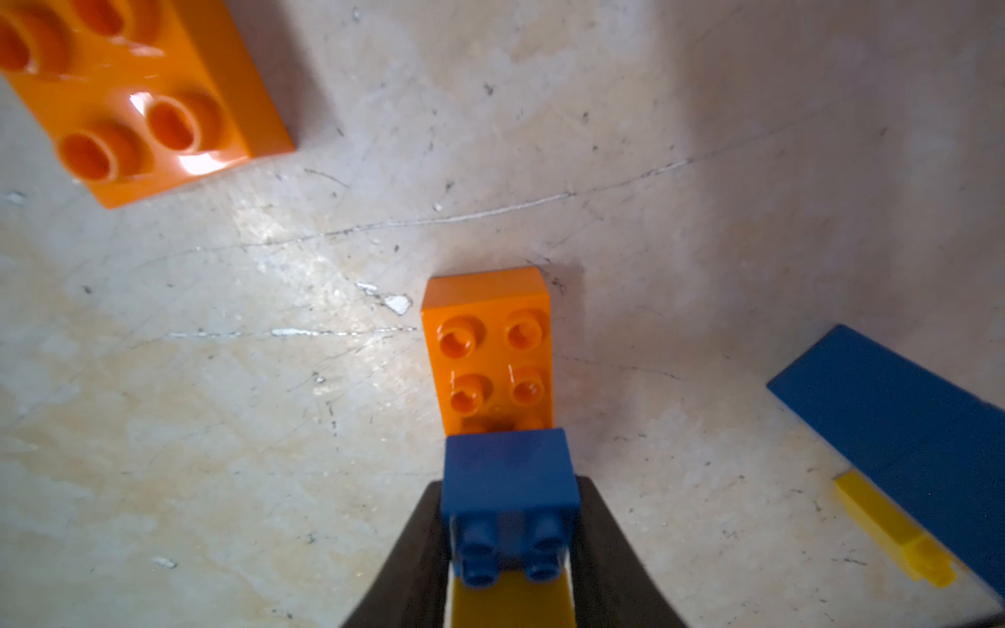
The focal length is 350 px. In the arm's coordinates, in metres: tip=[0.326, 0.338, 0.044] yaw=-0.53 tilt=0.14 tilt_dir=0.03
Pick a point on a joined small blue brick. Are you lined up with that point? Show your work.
Joined small blue brick: pixel (511, 491)
Where the gripper would land: (508, 509)
Gap right in the image: about -0.001 m
Gap up in the image: about 0.017 m
Image right, in the arm's axes = (cos(yaw), sin(yaw)) = (cos(-0.53), sin(-0.53)) = (0.863, -0.506)
Image up, in the arm's axes = (-sin(yaw), cos(yaw)) = (0.506, 0.863)
Move = gap right * image right + gap up * image up = -0.001 * (0.863, -0.506) + 0.017 * (0.506, 0.863) = (0.008, 0.015) m
Target = tip + move = (0.326, 0.338) + (0.008, 0.015) = (0.334, 0.353) m
Distance to move = sqrt(0.008^2 + 0.015^2) = 0.017 m
Lined up (within 0.02 m)? 0.017 < 0.02, so yes
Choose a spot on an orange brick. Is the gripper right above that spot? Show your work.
Orange brick: pixel (487, 312)
Where the gripper would land: (508, 509)
Gap right in the image: about -0.005 m
Gap up in the image: about 0.049 m
Image right, in the arm's axes = (cos(yaw), sin(yaw)) = (cos(-0.53), sin(-0.53)) = (0.863, -0.506)
Image up, in the arm's axes = (-sin(yaw), cos(yaw)) = (0.506, 0.863)
Move = gap right * image right + gap up * image up = -0.005 * (0.863, -0.506) + 0.049 * (0.506, 0.863) = (0.020, 0.045) m
Target = tip + move = (0.326, 0.338) + (0.020, 0.045) = (0.346, 0.383) m
Distance to move = sqrt(0.020^2 + 0.045^2) = 0.049 m
Lined up (within 0.02 m)? 0.049 >= 0.02, so no
